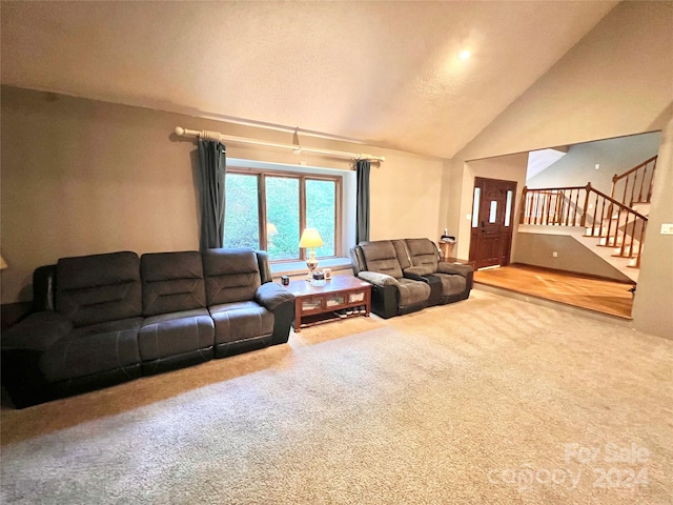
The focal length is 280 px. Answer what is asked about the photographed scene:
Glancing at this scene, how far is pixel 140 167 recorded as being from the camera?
9.86 feet

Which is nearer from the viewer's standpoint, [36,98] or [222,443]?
[222,443]

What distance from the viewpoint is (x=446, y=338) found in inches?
122

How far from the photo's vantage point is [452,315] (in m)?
3.80

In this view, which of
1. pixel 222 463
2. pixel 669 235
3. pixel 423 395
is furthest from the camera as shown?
pixel 669 235

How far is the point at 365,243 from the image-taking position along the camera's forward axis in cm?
435

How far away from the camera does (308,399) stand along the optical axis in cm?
208

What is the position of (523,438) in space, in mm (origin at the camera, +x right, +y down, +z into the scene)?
(1182, 1175, 1746)

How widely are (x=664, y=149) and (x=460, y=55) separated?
249 cm

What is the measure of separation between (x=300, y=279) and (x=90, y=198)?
2483 mm

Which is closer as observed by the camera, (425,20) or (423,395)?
(423,395)

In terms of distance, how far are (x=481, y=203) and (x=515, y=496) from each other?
5616 millimetres

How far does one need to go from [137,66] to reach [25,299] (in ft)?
8.00

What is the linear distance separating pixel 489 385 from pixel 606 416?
2.36 feet

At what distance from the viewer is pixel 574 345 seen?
116 inches

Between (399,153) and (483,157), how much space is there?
1.55 m

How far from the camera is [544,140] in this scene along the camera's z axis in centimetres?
407

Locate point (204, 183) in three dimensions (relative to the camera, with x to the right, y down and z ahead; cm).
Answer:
(-153, -80, 321)

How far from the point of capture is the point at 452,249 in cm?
561

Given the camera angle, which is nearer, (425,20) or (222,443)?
(222,443)

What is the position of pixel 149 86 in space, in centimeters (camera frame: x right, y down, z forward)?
(-185, -164, 274)

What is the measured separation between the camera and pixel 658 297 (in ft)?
10.4

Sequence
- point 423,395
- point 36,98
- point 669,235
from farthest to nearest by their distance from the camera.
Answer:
point 669,235, point 36,98, point 423,395
